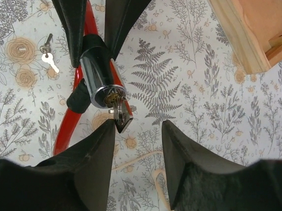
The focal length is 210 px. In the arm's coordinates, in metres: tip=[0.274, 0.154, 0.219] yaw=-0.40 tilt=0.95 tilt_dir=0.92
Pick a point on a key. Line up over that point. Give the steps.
Key: pixel (122, 110)
Going straight down, the gripper lands at: (97, 114)
Error right in the picture ≈ -0.014 m (measured in the arm's xy plane; from this camera angle, the point appears right of the landing spot)
Error up in the picture ≈ 0.010 m
Picture right, in the arm's axes = (cos(yaw), sin(yaw)) = (cos(-0.40), sin(-0.40)) = (0.921, -0.389)
Picture up, in the arm's axes = (-sin(yaw), cos(yaw)) = (0.389, 0.921)
Move = error right · picture right + error up · picture up = -0.014 · (0.921, -0.389) + 0.010 · (0.389, 0.921) = (-0.009, 0.015) m
Goal = tip + move = (0.274, 0.154) + (-0.009, 0.015) = (0.265, 0.169) m
Length of the move = √((-0.009)² + 0.015²) = 0.017 m
Lined up before moving (within 0.02 m)? 0.017 < 0.02, so yes
